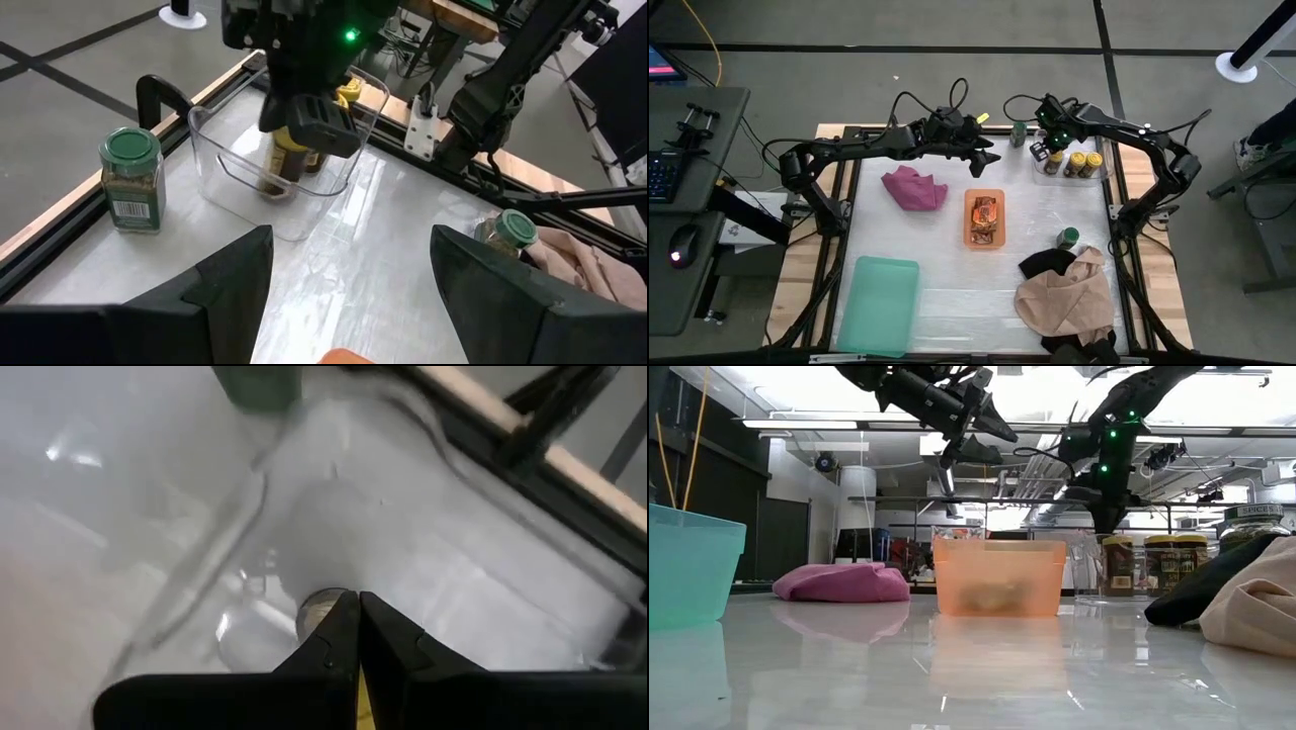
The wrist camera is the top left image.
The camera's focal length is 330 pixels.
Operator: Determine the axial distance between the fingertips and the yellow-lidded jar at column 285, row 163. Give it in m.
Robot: 0.250 m
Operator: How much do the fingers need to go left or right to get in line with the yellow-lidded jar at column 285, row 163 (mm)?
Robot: Left: 55 mm
